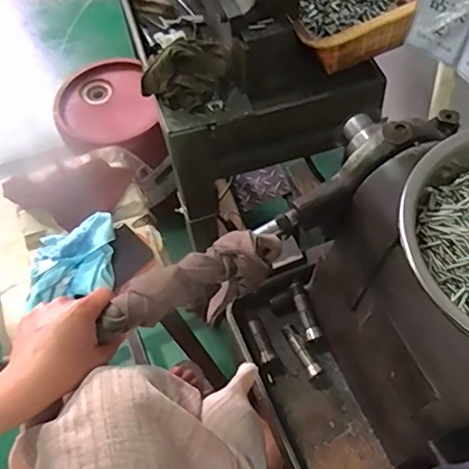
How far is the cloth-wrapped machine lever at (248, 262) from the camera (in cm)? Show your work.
Opposite edges: (107, 342), (446, 110)
Physical size ~ 36.5 cm
Apparent size = sqrt((446 - 107)**2 + (342 - 110)**2) = 411 px
Focal length ~ 530 px
Depth = focal length * physical size / apparent size = 530 * 36.5 / 411 = 47.1 cm
